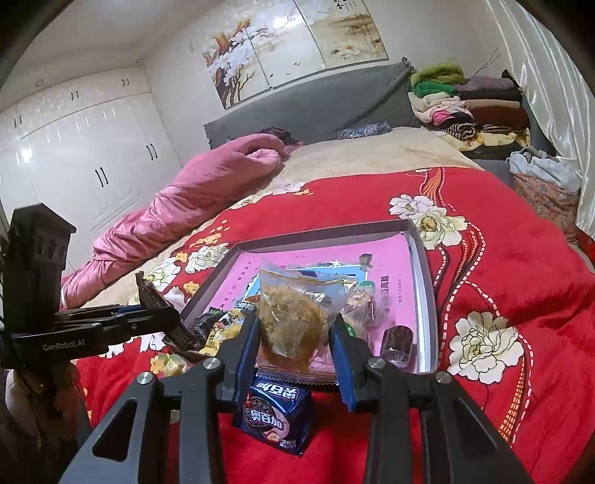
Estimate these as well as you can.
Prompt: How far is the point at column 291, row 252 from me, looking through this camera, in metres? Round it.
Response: 0.37 metres.

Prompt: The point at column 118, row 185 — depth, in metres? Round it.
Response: 1.84 metres.

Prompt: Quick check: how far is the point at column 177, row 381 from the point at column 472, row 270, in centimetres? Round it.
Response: 27 centimetres.

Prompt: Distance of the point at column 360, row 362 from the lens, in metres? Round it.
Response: 0.08 metres.

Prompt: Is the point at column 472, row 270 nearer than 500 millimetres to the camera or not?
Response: Yep.

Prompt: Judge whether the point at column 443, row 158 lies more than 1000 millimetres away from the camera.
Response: Nope.

